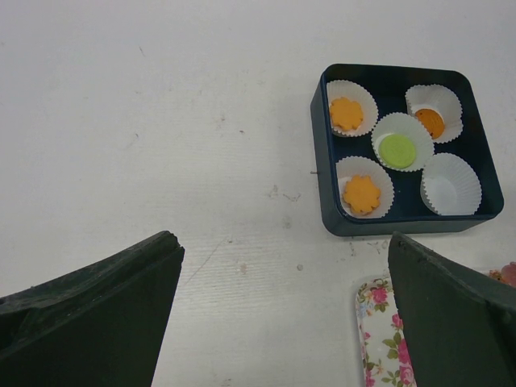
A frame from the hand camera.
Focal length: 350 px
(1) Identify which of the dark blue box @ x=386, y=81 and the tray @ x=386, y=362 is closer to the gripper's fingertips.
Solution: tray
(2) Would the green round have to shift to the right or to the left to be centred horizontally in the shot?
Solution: left
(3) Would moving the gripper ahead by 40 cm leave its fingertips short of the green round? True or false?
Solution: false
